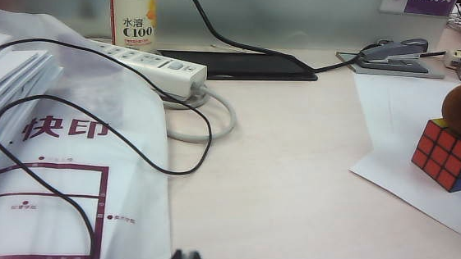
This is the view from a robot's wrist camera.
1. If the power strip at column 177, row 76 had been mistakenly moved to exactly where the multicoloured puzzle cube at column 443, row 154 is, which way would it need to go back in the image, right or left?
left
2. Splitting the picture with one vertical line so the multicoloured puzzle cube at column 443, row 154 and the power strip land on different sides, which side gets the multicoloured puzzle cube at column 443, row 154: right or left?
right
